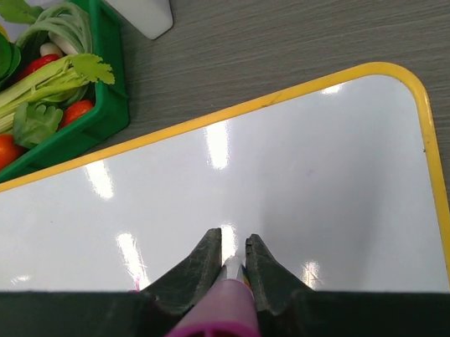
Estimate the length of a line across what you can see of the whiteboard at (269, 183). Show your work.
Physical size ≈ 25.2 cm
Opposite edges: (28, 183), (431, 183)
Size in the image = 431 - 28 = 403 px
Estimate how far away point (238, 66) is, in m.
0.39
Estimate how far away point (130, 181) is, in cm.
20.7
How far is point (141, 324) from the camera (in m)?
0.04
